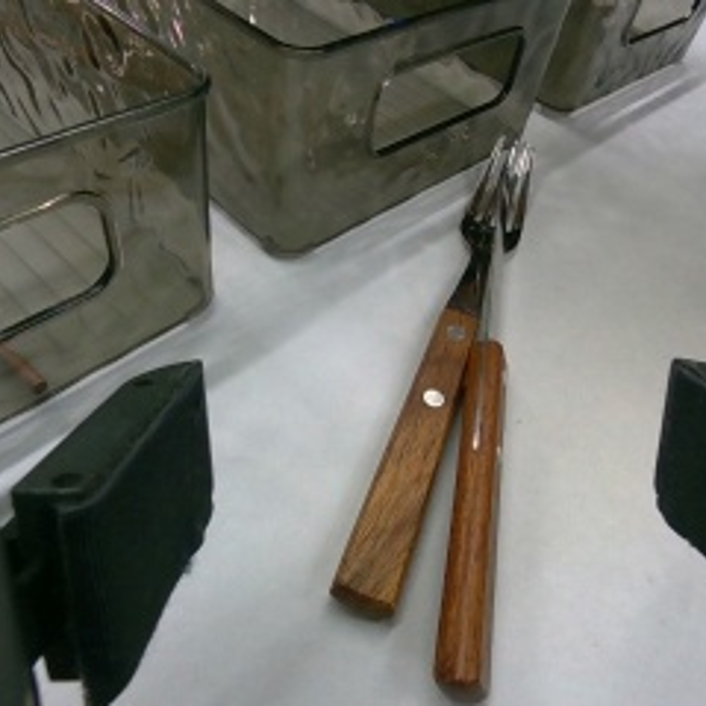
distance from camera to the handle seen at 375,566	15.2 cm
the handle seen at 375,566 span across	1.4 cm
